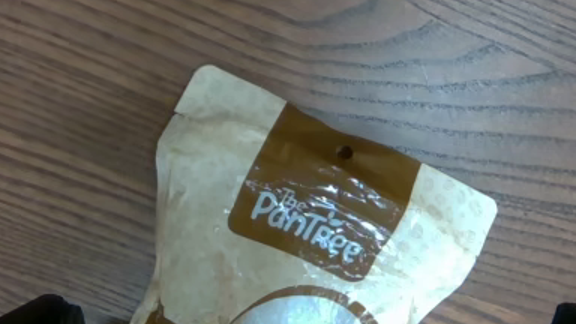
What's the camera's distance to pixel (324, 90)?
Options: 32.8 cm | 23.1 cm | 16.3 cm
=> 23.1 cm
How much distance separates the camera from pixel (462, 14)?
Options: 22.4 cm | 108.0 cm | 49.2 cm | 237.1 cm
=> 22.4 cm
How far is pixel (266, 275) located from pixel (324, 90)?
Options: 12.8 cm | 18.4 cm | 8.9 cm
=> 8.9 cm
Could you estimate how far pixel (443, 33) is from the camera?
Options: 22.5 cm | 48.7 cm | 10.4 cm
=> 22.5 cm
does the camera sit more than 40 cm from pixel (450, 215)
Options: No | Yes
=> No
Checking: how far is pixel (266, 275) from my camera right now?
Options: 21.8 cm | 11.3 cm | 41.9 cm
=> 21.8 cm
How far from pixel (462, 14) is pixel (443, 33)?
=> 1.3 cm
Give me the depth of pixel (510, 80).
Options: 38.7 cm | 22.7 cm
=> 22.7 cm
